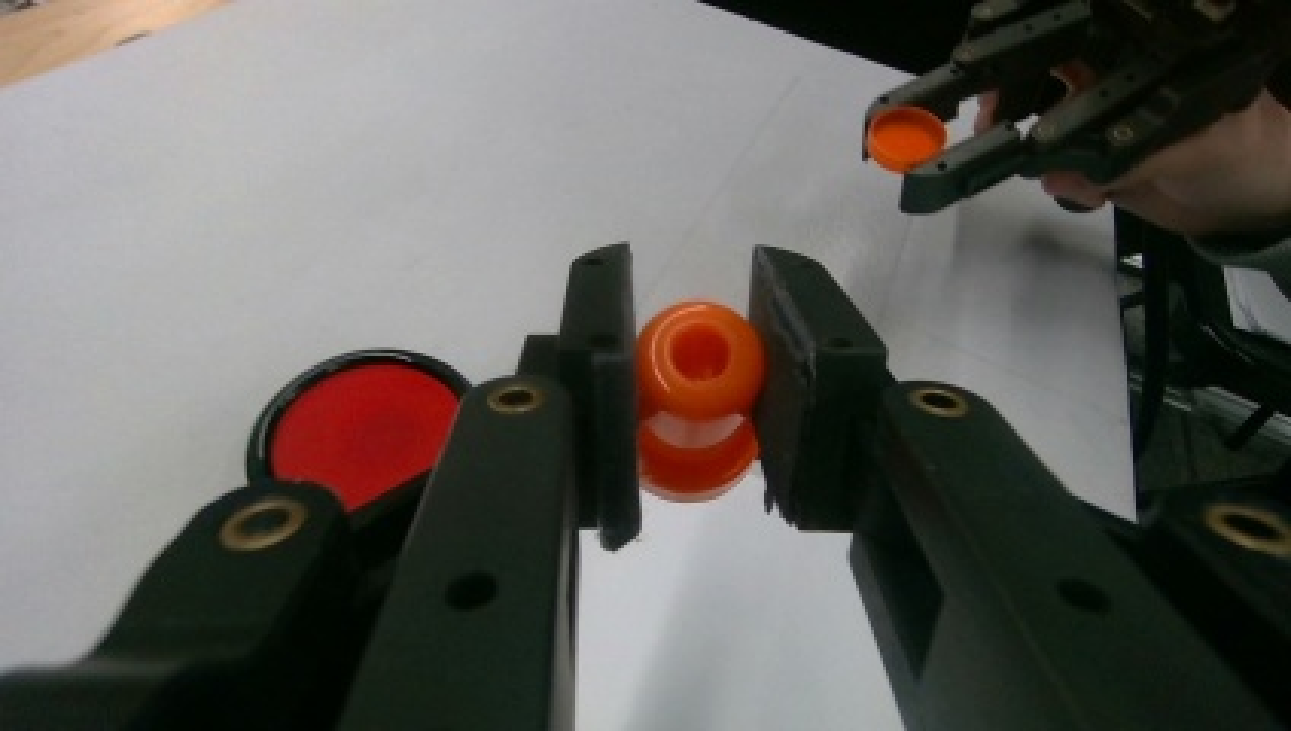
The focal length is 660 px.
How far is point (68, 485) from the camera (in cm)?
18.6
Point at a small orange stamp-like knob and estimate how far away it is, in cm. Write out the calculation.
Location: (701, 360)
Endpoints: (700, 303), (700, 497)
Size in pixels = 497 − 303 = 194 px
Actual size ≈ 3.0 cm
Depth = focal length × actual size / size in pixels = 660 × 3.0 / 194 = 10.2 cm
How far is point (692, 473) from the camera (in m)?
0.102
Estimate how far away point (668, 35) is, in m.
0.424
